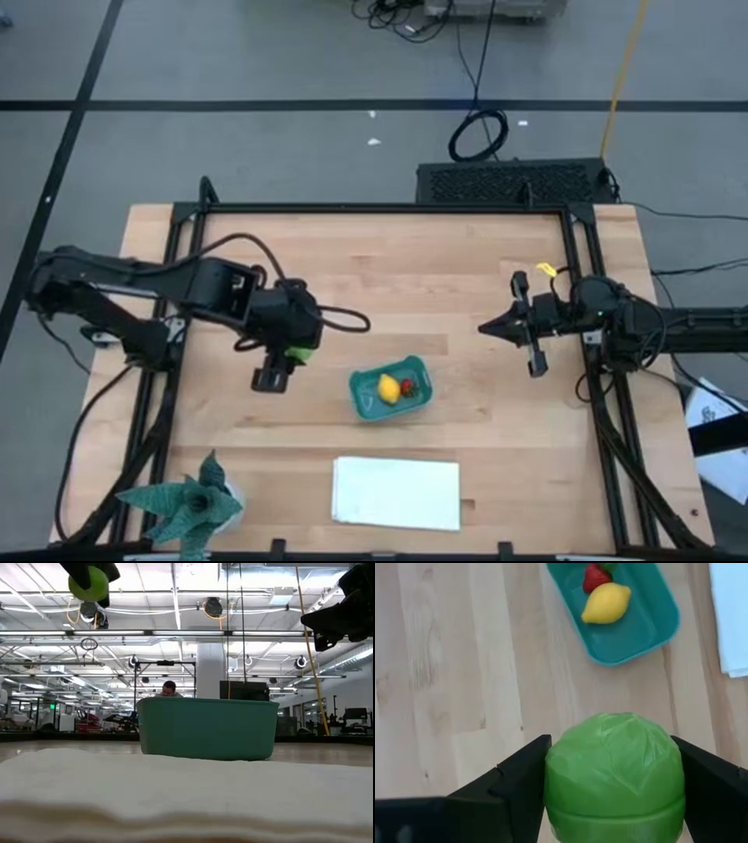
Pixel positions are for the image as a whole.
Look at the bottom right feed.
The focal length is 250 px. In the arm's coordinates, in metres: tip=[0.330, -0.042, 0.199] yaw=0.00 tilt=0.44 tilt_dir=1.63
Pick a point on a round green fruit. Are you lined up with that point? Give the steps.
Round green fruit: at (615, 773)
Where the gripper would land: (612, 749)
Gap right in the image ≈ -0.002 m
Gap up in the image ≈ -0.004 m
Image right, in the arm's axes = (cos(yaw), sin(yaw)) = (cos(0.00), sin(0.00)) = (1.000, 0.000)
Image up, in the arm's axes = (-sin(yaw), cos(yaw)) = (0.000, 1.000)
Move = gap right × image right + gap up × image up = -0.002 × (1.000, 0.000) + (-0.004) × (0.000, 1.000) = (-0.002, -0.004) m
Goal = tip + move = (0.330, -0.042) + (-0.002, -0.004) = (0.328, -0.046) m
Distance to move = √((-0.002)² + (-0.004)²) = 0.004 m
Lined up (within 0.02 m)? 0.004 < 0.02, so yes
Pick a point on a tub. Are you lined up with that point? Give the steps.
Tub: at (650, 633)
Where the gripper would land: (612, 749)
Gap right in the image ≈ 0.060 m
Gap up in the image ≈ 0.126 m
Image right, in the arm's axes = (cos(yaw), sin(yaw)) = (cos(0.00), sin(0.00)) = (1.000, 0.000)
Image up, in the arm's axes = (-sin(yaw), cos(yaw)) = (0.000, 1.000)
Move = gap right × image right + gap up × image up = 0.060 × (1.000, 0.000) + 0.126 × (0.000, 1.000) = (0.060, 0.126) m
Goal = tip + move = (0.330, -0.042) + (0.060, 0.126) = (0.390, 0.084) m
Distance to move = √(0.060² + 0.126²) = 0.140 m
Lined up (within 0.02 m)? 0.140 ≥ 0.02, so no
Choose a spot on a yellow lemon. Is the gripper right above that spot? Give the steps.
Yellow lemon: at (606, 604)
Where the gripper would land: (612, 749)
Gap right in the image ≈ 0.004 m
Gap up in the image ≈ 0.145 m
Image right, in the arm's axes = (cos(yaw), sin(yaw)) = (cos(0.00), sin(0.00)) = (1.000, 0.000)
Image up, in the arm's axes = (-sin(yaw), cos(yaw)) = (0.000, 1.000)
Move = gap right × image right + gap up × image up = 0.004 × (1.000, 0.000) + 0.145 × (0.000, 1.000) = (0.004, 0.145) m
Goal = tip + move = (0.330, -0.042) + (0.004, 0.145) = (0.334, 0.103) m
Distance to move = √(0.004² + 0.145²) = 0.145 m
Lined up (within 0.02 m)? 0.145 ≥ 0.02, so no
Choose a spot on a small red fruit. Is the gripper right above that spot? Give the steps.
Small red fruit: at (595, 577)
Where the gripper would land: (612, 749)
Gap right in the image ≈ -0.008 m
Gap up in the image ≈ 0.182 m
Image right, in the arm's axes = (cos(yaw), sin(yaw)) = (cos(0.00), sin(0.00)) = (1.000, 0.000)
Image up, in the arm's axes = (-sin(yaw), cos(yaw)) = (0.000, 1.000)
Move = gap right × image right + gap up × image up = -0.008 × (1.000, 0.000) + 0.182 × (0.000, 1.000) = (-0.008, 0.182) m
Goal = tip + move = (0.330, -0.042) + (-0.008, 0.182) = (0.322, 0.140) m
Distance to move = √((-0.008)² + 0.182²) = 0.182 m
Lined up (within 0.02 m)? 0.182 ≥ 0.02, so no
